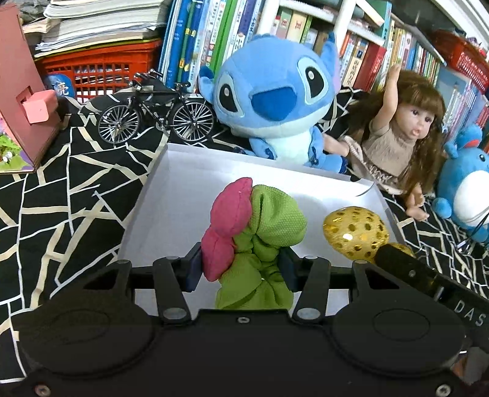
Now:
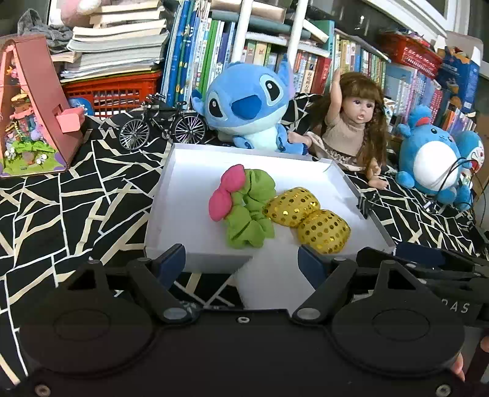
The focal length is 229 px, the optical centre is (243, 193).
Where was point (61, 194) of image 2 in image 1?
[22, 210]
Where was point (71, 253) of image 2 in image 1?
[26, 304]
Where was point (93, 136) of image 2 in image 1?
[73, 122]
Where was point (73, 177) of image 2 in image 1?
[39, 183]
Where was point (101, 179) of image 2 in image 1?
[69, 191]
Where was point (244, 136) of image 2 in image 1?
[265, 140]
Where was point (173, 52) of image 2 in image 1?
[178, 15]
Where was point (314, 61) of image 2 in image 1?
[364, 48]
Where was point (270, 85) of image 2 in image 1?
[311, 75]
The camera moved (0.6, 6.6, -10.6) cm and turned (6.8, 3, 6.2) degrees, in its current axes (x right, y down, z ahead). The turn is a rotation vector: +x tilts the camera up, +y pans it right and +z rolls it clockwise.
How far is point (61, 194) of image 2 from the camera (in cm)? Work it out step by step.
Match in image 1: (22, 210)
Lens distortion: too large to triangulate
Depth ≈ 25.8 cm
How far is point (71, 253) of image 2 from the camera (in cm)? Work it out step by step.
Match in image 1: (26, 304)
Lens distortion: too large to triangulate
Depth ≈ 19.5 cm
